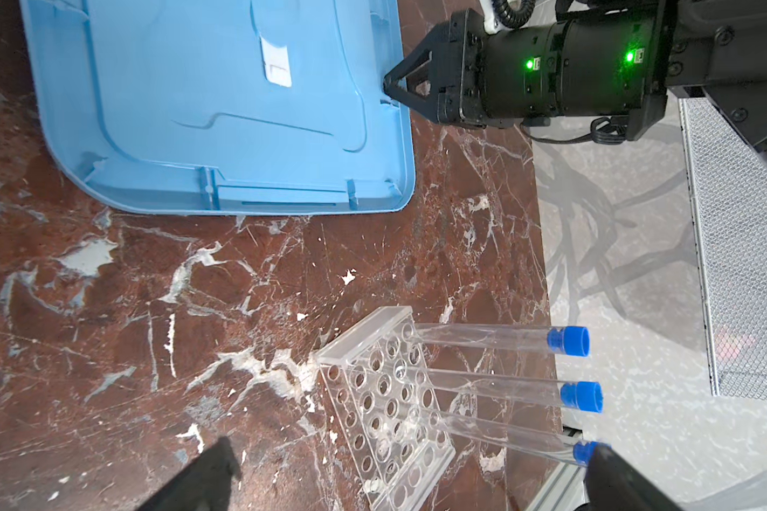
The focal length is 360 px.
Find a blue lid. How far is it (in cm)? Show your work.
Position in the image: (213, 57)
Edge pixels: (33, 76), (382, 76)
Apparent size = 382 - 33 = 349 px
Real size ≈ 23.3 cm
Depth = focal length * real size / apparent size = 360 * 23.3 / 349 = 24.0 cm
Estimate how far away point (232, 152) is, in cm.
22.3
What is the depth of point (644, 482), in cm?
7.6
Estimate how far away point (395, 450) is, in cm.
30.8
